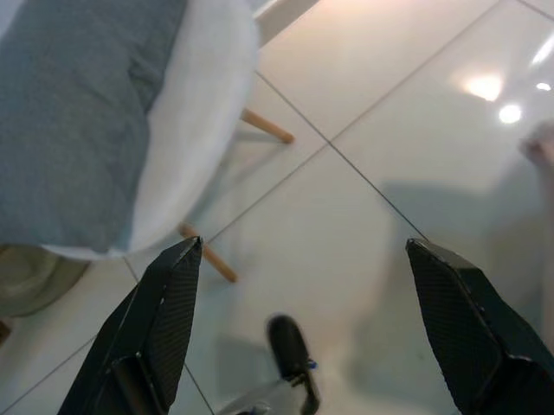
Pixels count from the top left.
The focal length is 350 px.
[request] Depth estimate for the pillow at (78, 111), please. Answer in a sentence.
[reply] The z-distance from the camera to the pillow at (78, 111) is 40 centimetres.
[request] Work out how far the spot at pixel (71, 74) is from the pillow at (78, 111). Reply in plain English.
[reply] Straight-line distance, the spot at pixel (71, 74) to the pillow at (78, 111): 6 centimetres.
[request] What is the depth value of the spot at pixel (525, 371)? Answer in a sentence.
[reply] The depth at the spot at pixel (525, 371) is 7 centimetres.
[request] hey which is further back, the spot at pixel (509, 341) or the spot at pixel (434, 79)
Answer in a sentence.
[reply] Between the spot at pixel (434, 79) and the spot at pixel (509, 341), the one that lies farther from the camera is the spot at pixel (434, 79).
